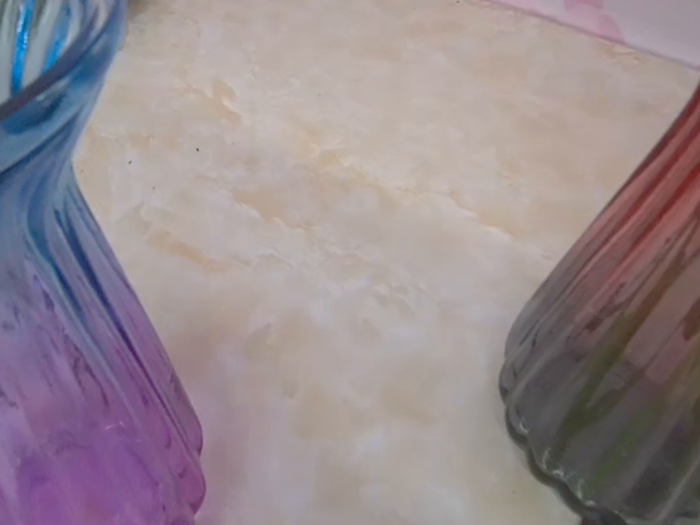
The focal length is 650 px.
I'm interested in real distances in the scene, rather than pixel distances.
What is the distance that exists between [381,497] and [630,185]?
156mm

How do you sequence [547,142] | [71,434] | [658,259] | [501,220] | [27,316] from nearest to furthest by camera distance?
[27,316]
[71,434]
[658,259]
[501,220]
[547,142]

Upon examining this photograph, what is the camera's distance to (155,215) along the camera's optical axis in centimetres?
37.5

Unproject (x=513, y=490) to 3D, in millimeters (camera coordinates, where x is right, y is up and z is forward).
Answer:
(69, -90, 302)

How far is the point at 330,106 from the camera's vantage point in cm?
45.2

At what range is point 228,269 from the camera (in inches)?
14.07

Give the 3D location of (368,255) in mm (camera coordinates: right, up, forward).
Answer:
(9, 5, 374)

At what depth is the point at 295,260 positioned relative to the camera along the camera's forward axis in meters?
0.37

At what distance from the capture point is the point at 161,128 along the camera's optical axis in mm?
421

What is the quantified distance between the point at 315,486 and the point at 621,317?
14.2 centimetres

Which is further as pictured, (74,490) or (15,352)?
(74,490)

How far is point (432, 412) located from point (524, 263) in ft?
0.35

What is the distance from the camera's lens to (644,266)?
0.737 feet

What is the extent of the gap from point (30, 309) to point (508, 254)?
0.958ft

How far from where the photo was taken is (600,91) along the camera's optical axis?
48.8 cm

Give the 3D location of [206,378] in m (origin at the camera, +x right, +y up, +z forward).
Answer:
(-0.071, -0.051, 0.317)

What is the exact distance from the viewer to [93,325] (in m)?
0.17

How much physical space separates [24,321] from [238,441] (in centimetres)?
17.3

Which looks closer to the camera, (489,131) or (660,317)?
(660,317)

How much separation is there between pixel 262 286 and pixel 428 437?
11.0cm

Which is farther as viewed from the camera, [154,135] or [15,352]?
[154,135]

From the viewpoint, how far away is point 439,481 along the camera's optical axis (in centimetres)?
30.1

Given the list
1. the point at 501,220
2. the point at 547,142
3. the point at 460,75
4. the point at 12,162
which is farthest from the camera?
the point at 460,75
